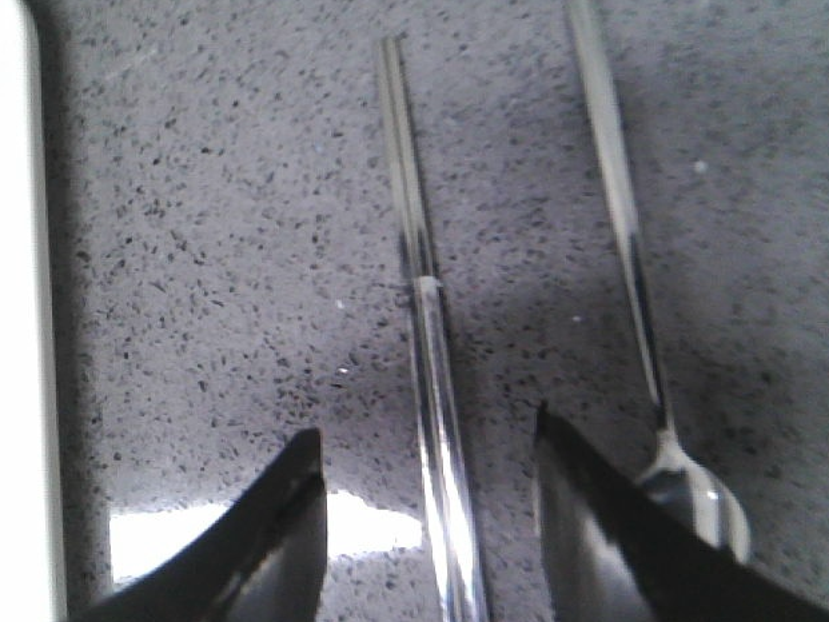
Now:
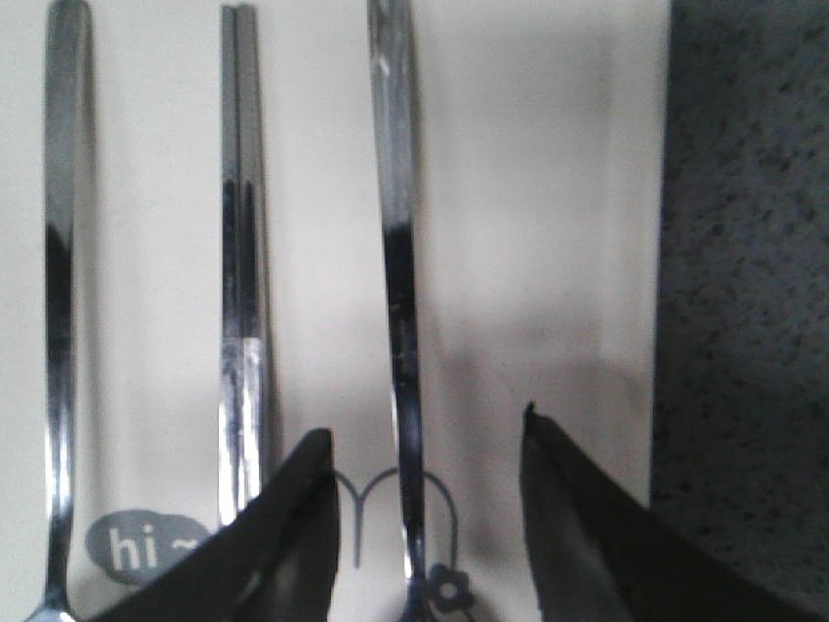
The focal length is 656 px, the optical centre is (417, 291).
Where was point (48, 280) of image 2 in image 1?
out of view
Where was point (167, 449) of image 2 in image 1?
out of view
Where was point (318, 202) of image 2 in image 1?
out of view
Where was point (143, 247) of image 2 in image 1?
out of view
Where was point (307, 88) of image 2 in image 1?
out of view
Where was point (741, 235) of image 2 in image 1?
[135, 265]
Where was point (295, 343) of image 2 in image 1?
out of view
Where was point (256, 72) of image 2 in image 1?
out of view
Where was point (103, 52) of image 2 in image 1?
out of view
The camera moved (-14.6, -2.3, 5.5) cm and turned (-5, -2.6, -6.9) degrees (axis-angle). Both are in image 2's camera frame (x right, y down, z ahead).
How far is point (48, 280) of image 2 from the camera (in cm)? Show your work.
Match in image 1: out of view, so can't triangulate
Estimated depth ≈ 15.6 cm
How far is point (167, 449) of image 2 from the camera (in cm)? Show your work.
Match in image 1: out of view, so can't triangulate
Estimated depth ≈ 15.8 cm
